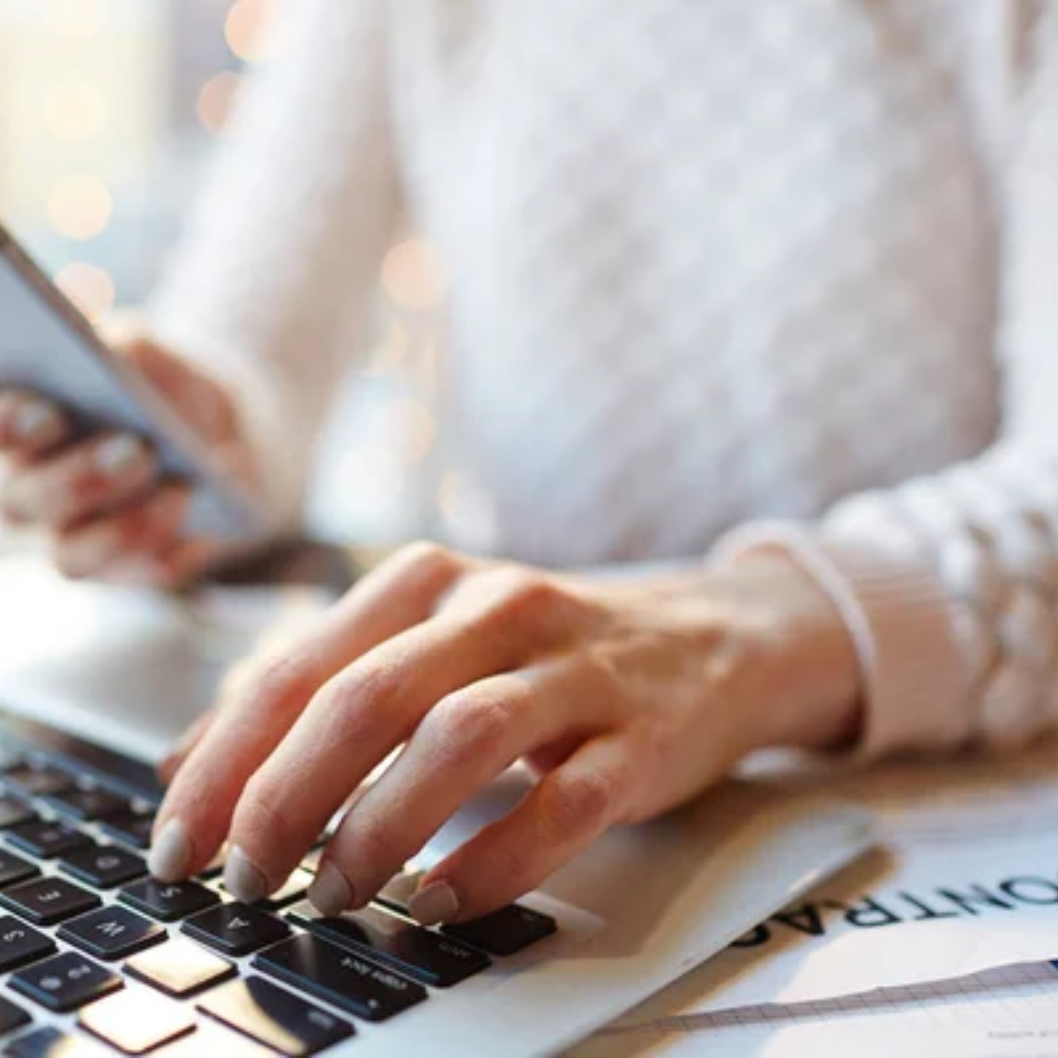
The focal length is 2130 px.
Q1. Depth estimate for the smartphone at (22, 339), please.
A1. about 52.1 centimetres

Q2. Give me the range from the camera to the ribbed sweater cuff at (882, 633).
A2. about 46.6 centimetres

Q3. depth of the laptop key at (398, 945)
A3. about 36.5 centimetres

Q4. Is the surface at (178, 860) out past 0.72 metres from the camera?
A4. no

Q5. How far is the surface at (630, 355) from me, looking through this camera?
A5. about 69.6 centimetres

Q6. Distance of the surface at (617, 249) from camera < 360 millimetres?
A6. no

